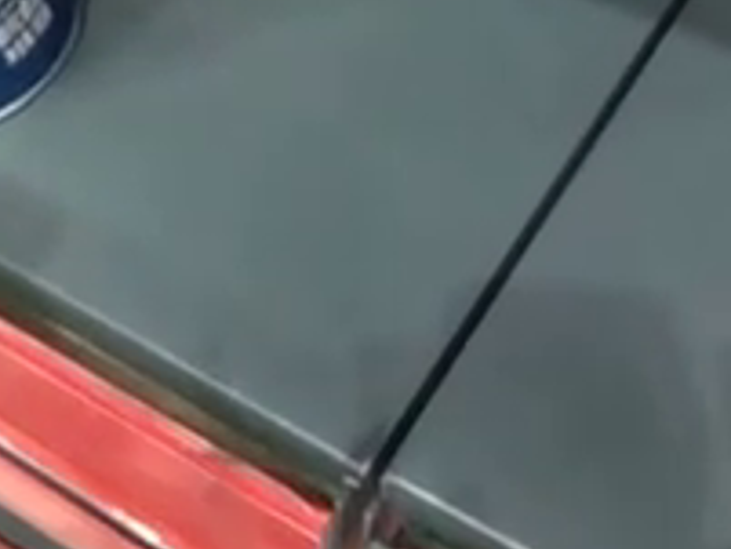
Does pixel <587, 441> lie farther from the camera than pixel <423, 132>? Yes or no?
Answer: No.
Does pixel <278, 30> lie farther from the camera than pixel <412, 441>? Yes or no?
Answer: Yes.
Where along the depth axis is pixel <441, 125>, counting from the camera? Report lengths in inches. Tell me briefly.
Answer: Roughly 10.5 inches from the viewpoint.
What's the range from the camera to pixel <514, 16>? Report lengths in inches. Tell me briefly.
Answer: 11.0 inches.
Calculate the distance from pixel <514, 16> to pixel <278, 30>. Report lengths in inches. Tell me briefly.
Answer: 2.2 inches
